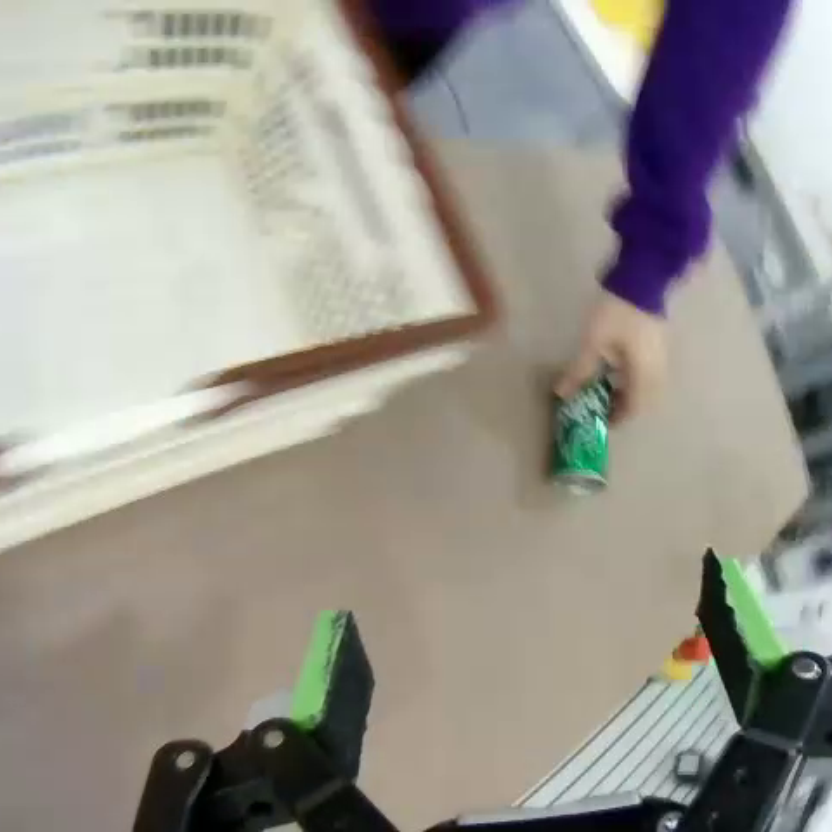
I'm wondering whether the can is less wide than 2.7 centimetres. No.
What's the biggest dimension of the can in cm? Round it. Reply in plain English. About 9 centimetres, I think.
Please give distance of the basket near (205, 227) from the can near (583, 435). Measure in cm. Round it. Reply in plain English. Close to 35 centimetres.
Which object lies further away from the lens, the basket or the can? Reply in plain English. The can is more distant.
